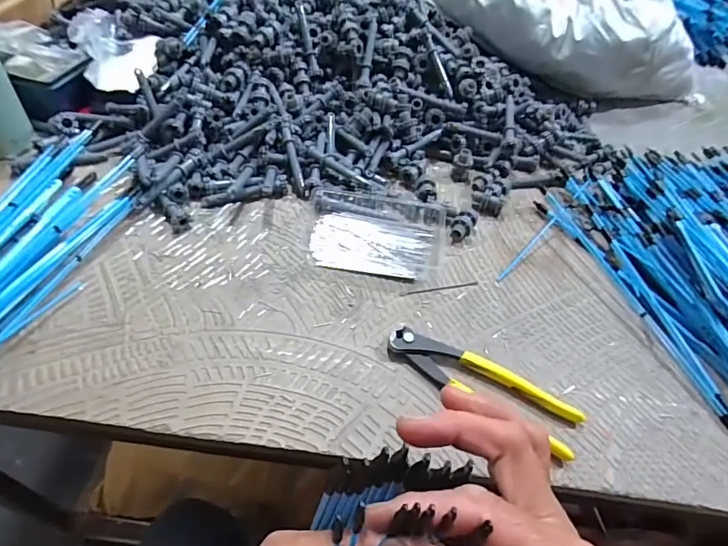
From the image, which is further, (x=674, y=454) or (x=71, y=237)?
(x=71, y=237)

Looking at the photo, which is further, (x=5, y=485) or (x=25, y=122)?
(x=5, y=485)

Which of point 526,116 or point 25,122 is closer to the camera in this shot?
point 25,122

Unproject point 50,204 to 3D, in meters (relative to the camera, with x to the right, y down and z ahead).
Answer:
(-0.292, -0.064, 0.425)

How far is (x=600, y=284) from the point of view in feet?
1.574

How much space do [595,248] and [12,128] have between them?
679 mm

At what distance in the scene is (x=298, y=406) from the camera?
14.37 inches

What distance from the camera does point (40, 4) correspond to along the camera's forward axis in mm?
605

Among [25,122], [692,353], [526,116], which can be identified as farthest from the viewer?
[526,116]

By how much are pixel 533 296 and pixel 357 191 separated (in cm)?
22.0

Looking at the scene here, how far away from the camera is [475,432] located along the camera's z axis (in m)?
0.191

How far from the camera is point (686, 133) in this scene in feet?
2.257

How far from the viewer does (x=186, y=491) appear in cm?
81.6

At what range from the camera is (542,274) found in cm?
48.7

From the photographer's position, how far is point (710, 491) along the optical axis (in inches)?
13.73

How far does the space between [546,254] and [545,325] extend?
0.333ft

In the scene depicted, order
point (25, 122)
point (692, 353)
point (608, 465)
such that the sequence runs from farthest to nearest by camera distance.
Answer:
point (25, 122)
point (692, 353)
point (608, 465)

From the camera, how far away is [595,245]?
0.519 metres

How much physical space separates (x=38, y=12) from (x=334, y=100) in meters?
0.413

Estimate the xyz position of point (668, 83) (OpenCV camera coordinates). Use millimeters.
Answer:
(487, -302, 731)

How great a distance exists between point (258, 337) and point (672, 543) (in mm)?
855

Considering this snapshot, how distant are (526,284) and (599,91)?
1.394ft

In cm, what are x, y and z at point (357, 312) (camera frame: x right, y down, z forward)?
(-0.6, 3.7, 43.2)
